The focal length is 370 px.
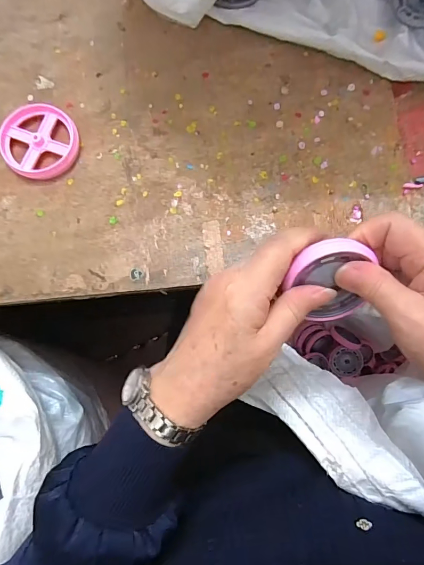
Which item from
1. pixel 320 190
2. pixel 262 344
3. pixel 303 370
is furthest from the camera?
pixel 303 370

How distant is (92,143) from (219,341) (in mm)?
234

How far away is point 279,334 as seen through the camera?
0.737 feet

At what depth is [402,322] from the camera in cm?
20.9

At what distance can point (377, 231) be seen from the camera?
8.82 inches

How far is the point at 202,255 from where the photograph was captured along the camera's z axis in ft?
1.042

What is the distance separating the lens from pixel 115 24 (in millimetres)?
384

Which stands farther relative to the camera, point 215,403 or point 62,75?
point 62,75

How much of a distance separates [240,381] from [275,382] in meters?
0.155

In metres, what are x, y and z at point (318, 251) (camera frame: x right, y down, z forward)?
(0.069, -0.019, 0.231)

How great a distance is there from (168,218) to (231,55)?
0.549 ft

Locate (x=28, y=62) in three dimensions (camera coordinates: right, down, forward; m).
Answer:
(-0.164, -0.198, 0.380)

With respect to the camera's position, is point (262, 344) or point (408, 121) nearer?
point (262, 344)

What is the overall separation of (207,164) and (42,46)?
0.635ft

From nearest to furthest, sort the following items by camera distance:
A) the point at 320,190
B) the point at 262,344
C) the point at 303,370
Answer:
the point at 262,344
the point at 320,190
the point at 303,370

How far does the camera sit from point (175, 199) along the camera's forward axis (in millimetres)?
333

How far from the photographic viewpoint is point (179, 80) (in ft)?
1.185

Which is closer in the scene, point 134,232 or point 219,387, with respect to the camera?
point 219,387

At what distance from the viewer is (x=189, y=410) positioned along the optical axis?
0.223 meters

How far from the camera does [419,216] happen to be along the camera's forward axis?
1.017ft

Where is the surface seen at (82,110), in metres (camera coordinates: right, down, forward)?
(-0.112, -0.150, 0.362)

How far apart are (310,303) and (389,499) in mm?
204

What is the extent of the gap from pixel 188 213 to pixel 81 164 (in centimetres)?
10.6
